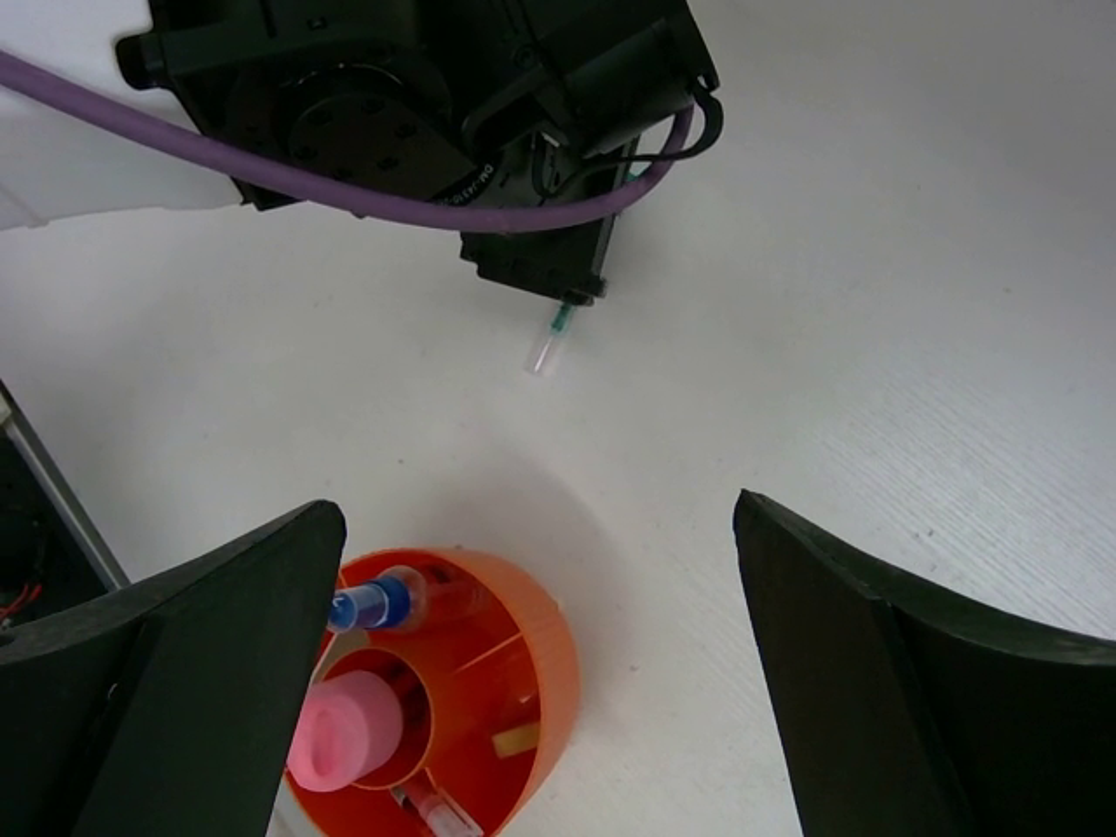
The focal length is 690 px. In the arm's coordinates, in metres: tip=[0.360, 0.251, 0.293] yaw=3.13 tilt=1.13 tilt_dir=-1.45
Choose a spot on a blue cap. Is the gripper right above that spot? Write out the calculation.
Blue cap: pixel (375, 605)
Going straight down, the gripper lands at: (675, 558)
Offset right in the image ~ -0.110 m
Offset up in the image ~ -0.022 m
Image right, in the arm's axes = (cos(yaw), sin(yaw)) = (cos(3.13), sin(3.13)) = (-1.000, 0.012)
Image up, in the arm's axes = (-sin(yaw), cos(yaw)) = (-0.012, -1.000)
Move = offset right * image right + offset up * image up = -0.110 * (-1.000, 0.012) + (-0.022) * (-0.012, -1.000) = (0.110, 0.021) m
New position = tip + move = (0.360, 0.251) + (0.110, 0.021) = (0.470, 0.272) m
Distance to move = sqrt(0.110**2 + 0.021**2) = 0.112 m
Lined up (within 0.02 m)? 0.112 >= 0.02, so no
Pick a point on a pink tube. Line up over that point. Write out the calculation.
Pink tube: pixel (344, 733)
Going straight down, the gripper lands at: (675, 558)
Offset right in the image ~ -0.118 m
Offset up in the image ~ -0.072 m
Image right, in the arm's axes = (cos(yaw), sin(yaw)) = (cos(3.13), sin(3.13)) = (-1.000, 0.012)
Image up, in the arm's axes = (-sin(yaw), cos(yaw)) = (-0.012, -1.000)
Move = offset right * image right + offset up * image up = -0.118 * (-1.000, 0.012) + (-0.072) * (-0.012, -1.000) = (0.119, 0.071) m
New position = tip + move = (0.360, 0.251) + (0.119, 0.071) = (0.479, 0.322) m
Distance to move = sqrt(0.119**2 + 0.071**2) = 0.139 m
Already lined up (within 0.02 m)? 0.139 >= 0.02, so no
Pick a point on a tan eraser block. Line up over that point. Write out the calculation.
Tan eraser block: pixel (510, 743)
Going straight down, the gripper lands at: (675, 558)
Offset right in the image ~ -0.084 m
Offset up in the image ~ -0.095 m
Image right, in the arm's axes = (cos(yaw), sin(yaw)) = (cos(3.13), sin(3.13)) = (-1.000, 0.012)
Image up, in the arm's axes = (-sin(yaw), cos(yaw)) = (-0.012, -1.000)
Move = offset right * image right + offset up * image up = -0.084 * (-1.000, 0.012) + (-0.095) * (-0.012, -1.000) = (0.085, 0.094) m
New position = tip + move = (0.360, 0.251) + (0.085, 0.094) = (0.445, 0.345) m
Distance to move = sqrt(0.085**2 + 0.094**2) = 0.127 m
Already lined up (within 0.02 m)? 0.127 >= 0.02, so no
